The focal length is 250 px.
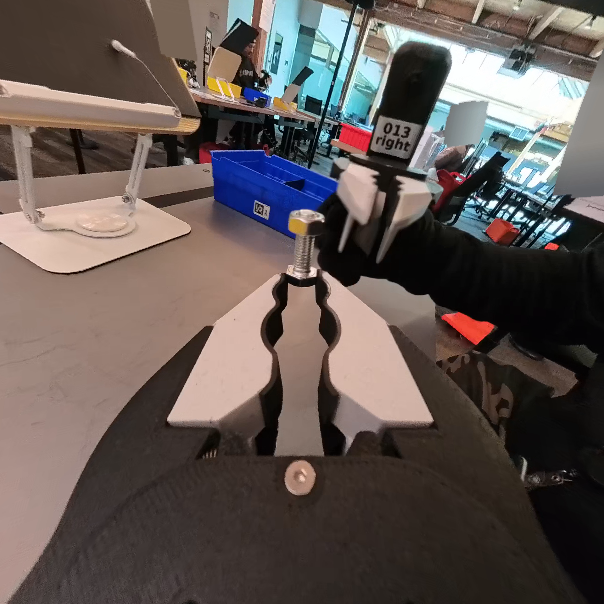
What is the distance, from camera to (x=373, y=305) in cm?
45.3

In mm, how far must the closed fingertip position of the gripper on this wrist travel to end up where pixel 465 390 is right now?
356

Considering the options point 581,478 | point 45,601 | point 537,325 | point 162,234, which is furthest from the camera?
point 162,234

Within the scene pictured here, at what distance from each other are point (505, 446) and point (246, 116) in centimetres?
308.4

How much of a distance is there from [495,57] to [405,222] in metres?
7.600

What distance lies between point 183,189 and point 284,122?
3.331 m

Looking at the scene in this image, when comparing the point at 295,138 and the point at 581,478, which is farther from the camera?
the point at 295,138

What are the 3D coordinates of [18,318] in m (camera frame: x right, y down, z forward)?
(-0.285, 0.016, 0.255)

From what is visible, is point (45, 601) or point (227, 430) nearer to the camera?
point (45, 601)

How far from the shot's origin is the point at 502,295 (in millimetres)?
326

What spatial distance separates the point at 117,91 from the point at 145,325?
0.294m

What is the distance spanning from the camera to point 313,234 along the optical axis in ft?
0.398

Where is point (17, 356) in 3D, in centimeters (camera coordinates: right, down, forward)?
(-25.6, 4.9, 22.8)

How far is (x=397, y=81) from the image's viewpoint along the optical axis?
0.677 ft

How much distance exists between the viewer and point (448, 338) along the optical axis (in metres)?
1.697

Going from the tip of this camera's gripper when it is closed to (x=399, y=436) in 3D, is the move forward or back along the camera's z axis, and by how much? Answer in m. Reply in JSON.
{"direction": "back", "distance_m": 0.092}

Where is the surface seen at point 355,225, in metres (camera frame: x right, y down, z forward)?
(0.047, -0.067, 0.222)

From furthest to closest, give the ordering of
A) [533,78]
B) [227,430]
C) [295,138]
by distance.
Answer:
[533,78] → [295,138] → [227,430]

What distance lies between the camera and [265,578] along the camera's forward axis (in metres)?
0.038

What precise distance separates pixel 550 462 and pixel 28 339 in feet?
1.675

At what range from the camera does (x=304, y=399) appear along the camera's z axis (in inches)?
10.84

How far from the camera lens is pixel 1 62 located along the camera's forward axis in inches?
9.20

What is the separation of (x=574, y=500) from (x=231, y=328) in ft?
1.036

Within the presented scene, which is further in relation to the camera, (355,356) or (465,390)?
(465,390)

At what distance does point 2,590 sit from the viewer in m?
0.138

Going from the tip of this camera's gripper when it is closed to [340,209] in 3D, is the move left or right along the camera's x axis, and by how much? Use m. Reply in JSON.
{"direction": "right", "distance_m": 0.035}

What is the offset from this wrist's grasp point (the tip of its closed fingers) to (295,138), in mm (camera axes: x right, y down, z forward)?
(-114, -2727, 4108)
